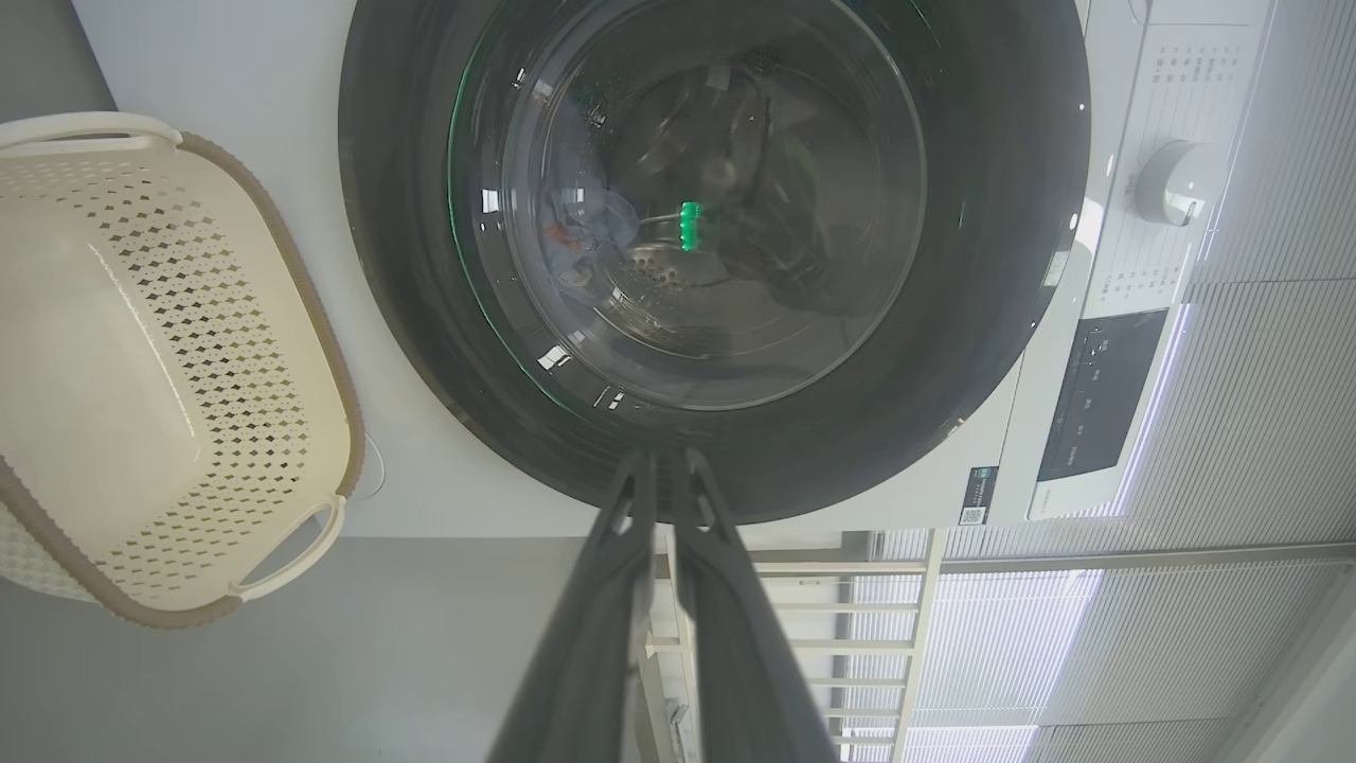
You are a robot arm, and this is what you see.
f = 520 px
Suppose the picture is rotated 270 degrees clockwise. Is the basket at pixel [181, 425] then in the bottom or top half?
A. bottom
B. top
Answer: A
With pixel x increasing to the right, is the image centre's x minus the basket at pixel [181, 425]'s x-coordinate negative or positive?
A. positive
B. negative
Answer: A
